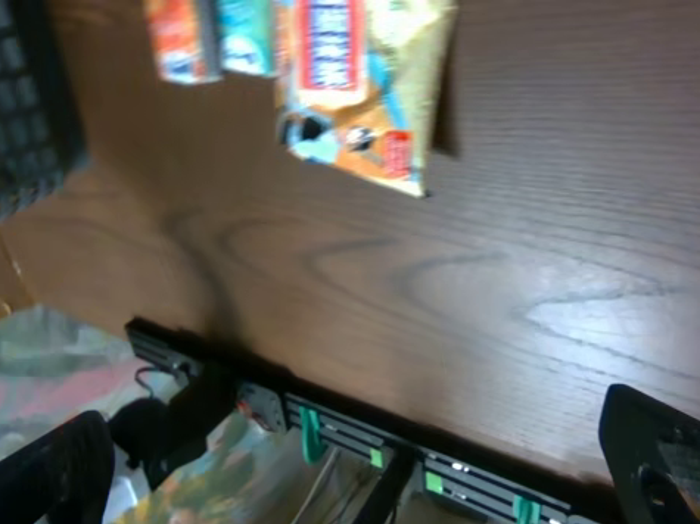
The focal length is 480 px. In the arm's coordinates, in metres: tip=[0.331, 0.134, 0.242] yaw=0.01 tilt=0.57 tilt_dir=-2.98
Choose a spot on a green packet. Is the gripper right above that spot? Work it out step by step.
Green packet: at (246, 31)
Spot straight below the gripper: (574, 148)
Gap right in the image ≈ -0.216 m
Gap up in the image ≈ 0.056 m
Image right, in the arm's axes = (cos(yaw), sin(yaw)) = (cos(0.01), sin(0.01)) = (1.000, 0.010)
Image up, in the arm's axes = (-sin(yaw), cos(yaw)) = (-0.010, 1.000)
Move = gap right × image right + gap up × image up = -0.216 × (1.000, 0.010) + 0.056 × (-0.010, 1.000) = (-0.217, 0.054) m
New position = tip + move = (0.331, 0.134) + (-0.217, 0.054) = (0.114, 0.188) m
Distance to move = √((-0.217)² + 0.054²) = 0.224 m
Lined up (within 0.02 m)? 0.224 ≥ 0.02, so no
